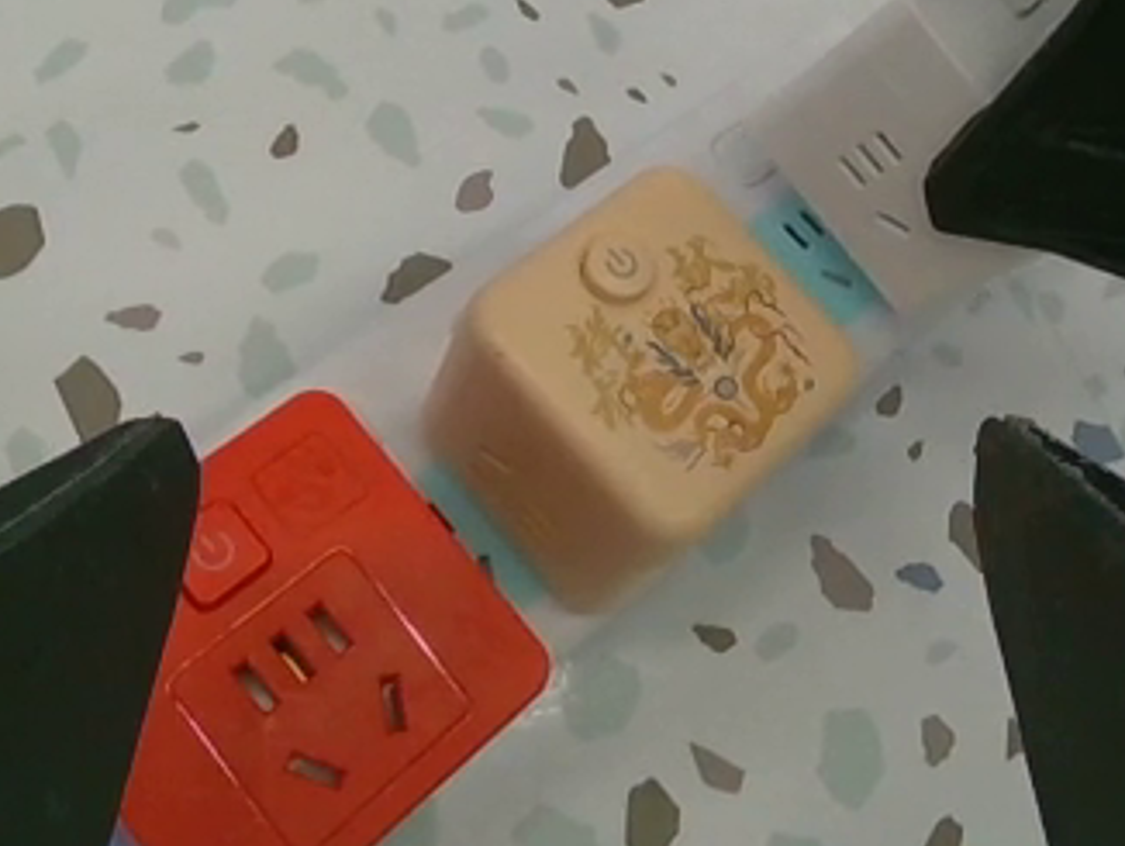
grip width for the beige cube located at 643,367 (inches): 2.8
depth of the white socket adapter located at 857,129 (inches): 10.9
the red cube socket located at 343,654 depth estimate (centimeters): 19.2
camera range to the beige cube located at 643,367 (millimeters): 230
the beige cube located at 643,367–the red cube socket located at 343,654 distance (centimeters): 6.8
